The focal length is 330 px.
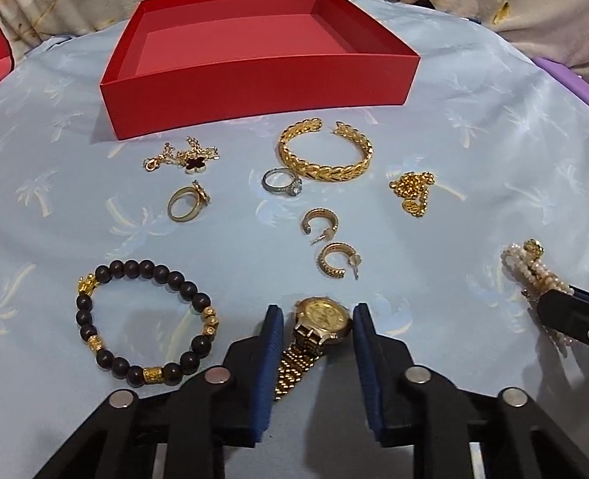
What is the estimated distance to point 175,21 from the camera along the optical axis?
12.89 inches

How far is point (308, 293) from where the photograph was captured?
140 millimetres

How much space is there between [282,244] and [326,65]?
0.137 metres

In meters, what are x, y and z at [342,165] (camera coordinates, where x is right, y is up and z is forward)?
(0.030, 0.046, 0.196)

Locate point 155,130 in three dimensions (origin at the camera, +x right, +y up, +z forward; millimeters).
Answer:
(-101, 77, 210)

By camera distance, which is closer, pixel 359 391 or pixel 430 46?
pixel 359 391

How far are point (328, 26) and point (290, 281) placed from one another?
35.6cm

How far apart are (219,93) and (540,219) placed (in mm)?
238

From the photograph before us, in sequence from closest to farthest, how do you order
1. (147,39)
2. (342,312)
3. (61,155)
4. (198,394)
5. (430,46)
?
1. (198,394)
2. (342,312)
3. (61,155)
4. (147,39)
5. (430,46)

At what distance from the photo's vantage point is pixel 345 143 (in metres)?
0.211

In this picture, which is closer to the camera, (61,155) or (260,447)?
(260,447)

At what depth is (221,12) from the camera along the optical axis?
13.30 inches

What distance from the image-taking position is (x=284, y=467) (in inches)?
3.71

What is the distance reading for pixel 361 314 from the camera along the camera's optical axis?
0.114m

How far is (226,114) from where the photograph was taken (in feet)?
0.718

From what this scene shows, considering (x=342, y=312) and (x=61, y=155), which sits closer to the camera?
(x=342, y=312)

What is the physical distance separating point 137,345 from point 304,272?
0.080 m

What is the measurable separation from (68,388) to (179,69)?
188mm

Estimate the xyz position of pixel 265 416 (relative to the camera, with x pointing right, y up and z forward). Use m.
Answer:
(-0.008, -0.045, 0.074)

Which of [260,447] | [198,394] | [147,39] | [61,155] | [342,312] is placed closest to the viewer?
[198,394]

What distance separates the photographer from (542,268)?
13.6cm

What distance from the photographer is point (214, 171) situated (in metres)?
0.187

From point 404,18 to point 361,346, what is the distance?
0.468 meters
